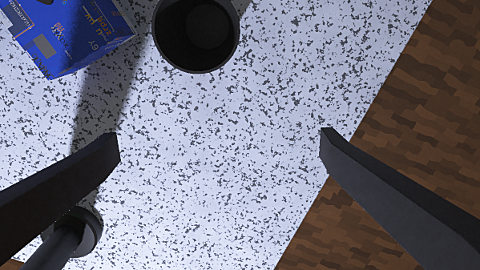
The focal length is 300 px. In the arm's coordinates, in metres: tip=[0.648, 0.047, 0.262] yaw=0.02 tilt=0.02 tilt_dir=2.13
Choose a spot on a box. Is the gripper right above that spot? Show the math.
Box: at (76, 1)
Spot straight below the gripper: (235, 61)
Error right in the image ≈ -0.166 m
Error up in the image ≈ 0.076 m
Image right, in the arm's axes = (cos(yaw), sin(yaw)) = (cos(0.02), sin(0.02)) = (1.000, 0.020)
Image up, in the arm's axes = (-sin(yaw), cos(yaw)) = (-0.020, 1.000)
Move = error right × image right + error up × image up = -0.166 × (1.000, 0.020) + 0.076 × (-0.020, 1.000) = (-0.168, 0.073) m
Goal = tip + move = (0.648, 0.047) + (-0.168, 0.073) = (0.480, 0.120) m
Length of the move = √((-0.168)² + 0.073²) = 0.183 m
Lined up (within 0.02 m)? 0.183 ≥ 0.02, so no
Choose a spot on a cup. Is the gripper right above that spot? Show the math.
Cup: at (195, 28)
Spot straight below the gripper: (235, 61)
Error right in the image ≈ -0.050 m
Error up in the image ≈ 0.044 m
Image right, in the arm's axes = (cos(yaw), sin(yaw)) = (cos(0.02), sin(0.02)) = (1.000, 0.020)
Image up, in the arm's axes = (-sin(yaw), cos(yaw)) = (-0.020, 1.000)
Move = error right × image right + error up × image up = -0.050 × (1.000, 0.020) + 0.044 × (-0.020, 1.000) = (-0.051, 0.043) m
Goal = tip + move = (0.648, 0.047) + (-0.051, 0.043) = (0.597, 0.090) m
Length of the move = √((-0.051)² + 0.043²) = 0.067 m
Lined up (within 0.02 m)? 0.067 ≥ 0.02, so no
